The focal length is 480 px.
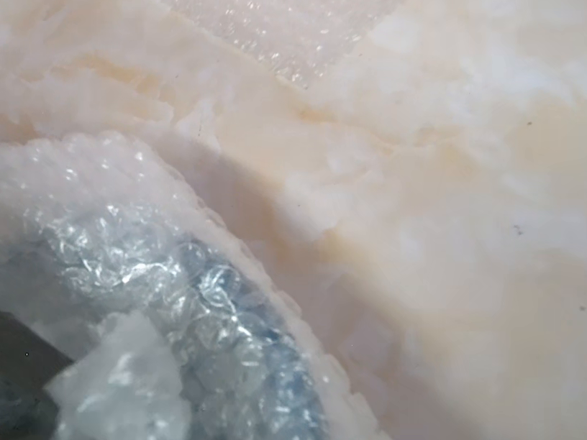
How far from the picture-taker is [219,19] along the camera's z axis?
0.252m

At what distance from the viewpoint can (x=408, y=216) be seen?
19.8 centimetres

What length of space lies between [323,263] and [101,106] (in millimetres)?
129

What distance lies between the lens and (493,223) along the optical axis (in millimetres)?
197

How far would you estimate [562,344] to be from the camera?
0.177m

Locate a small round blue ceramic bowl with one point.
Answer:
(257, 318)

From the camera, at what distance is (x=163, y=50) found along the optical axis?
24.3 centimetres

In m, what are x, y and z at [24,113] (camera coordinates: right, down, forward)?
(-0.137, -0.053, 0.225)

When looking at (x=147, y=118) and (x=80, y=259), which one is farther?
(x=147, y=118)

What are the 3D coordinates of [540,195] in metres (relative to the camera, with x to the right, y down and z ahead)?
(0.082, -0.007, 0.203)

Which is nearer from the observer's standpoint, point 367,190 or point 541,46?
point 367,190

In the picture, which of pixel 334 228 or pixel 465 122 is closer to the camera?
pixel 334 228

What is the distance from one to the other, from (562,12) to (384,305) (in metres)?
0.146

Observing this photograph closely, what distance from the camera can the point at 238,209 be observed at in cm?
19.9

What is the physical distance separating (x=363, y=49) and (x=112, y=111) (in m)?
0.118

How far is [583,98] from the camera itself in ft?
0.731

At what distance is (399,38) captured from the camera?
241 millimetres

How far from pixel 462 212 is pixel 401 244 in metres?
0.025
